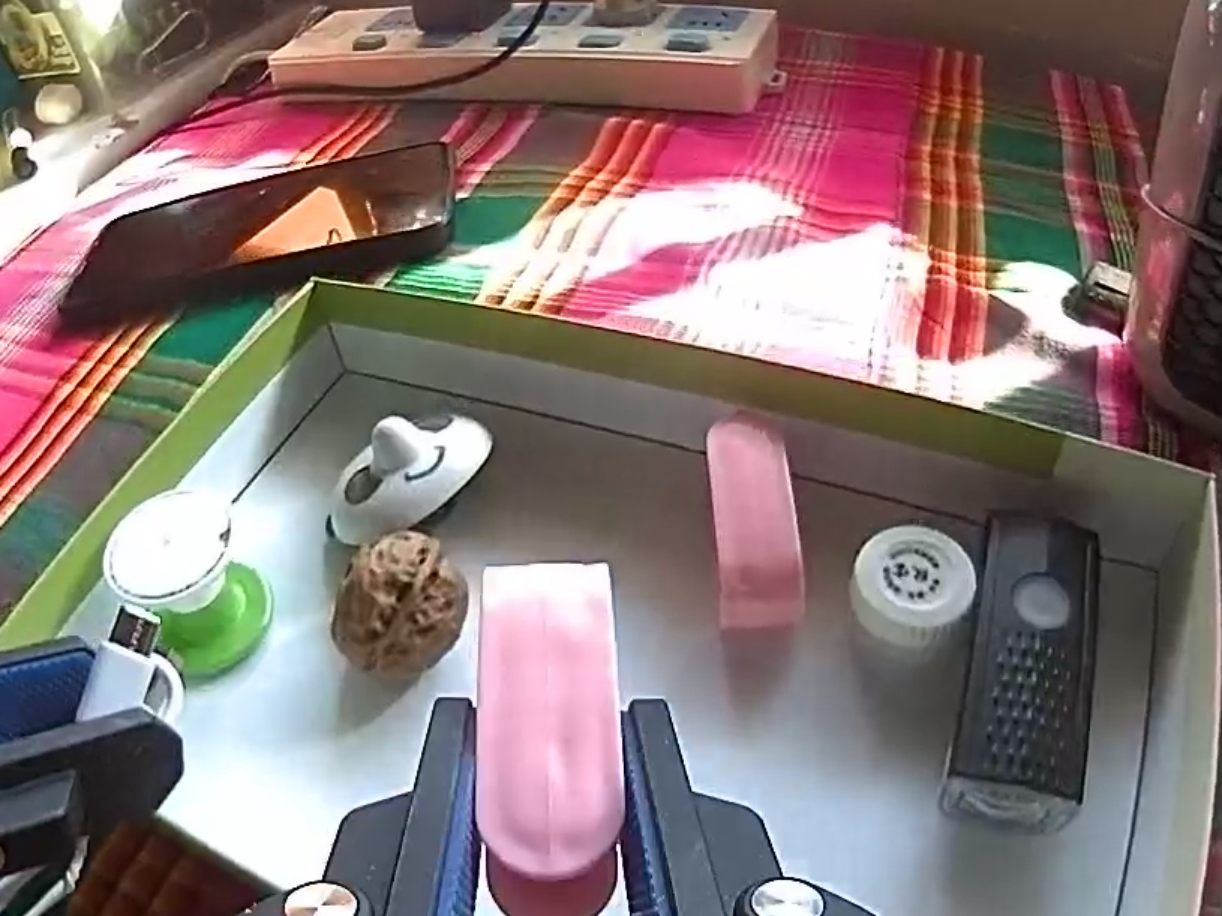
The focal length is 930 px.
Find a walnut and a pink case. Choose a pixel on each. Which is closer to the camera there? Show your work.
Walnut: pixel (399, 616), depth ≈ 18.9 cm
Pink case: pixel (549, 684), depth ≈ 11.2 cm
Depths: 11.2 < 18.9
Answer: pink case
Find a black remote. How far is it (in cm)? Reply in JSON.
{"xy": [1015, 765], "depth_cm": 14.6}
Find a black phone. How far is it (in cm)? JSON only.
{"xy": [366, 210], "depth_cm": 32.8}
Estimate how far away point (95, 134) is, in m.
0.489
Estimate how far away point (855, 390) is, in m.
0.198
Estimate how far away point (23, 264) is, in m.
0.379
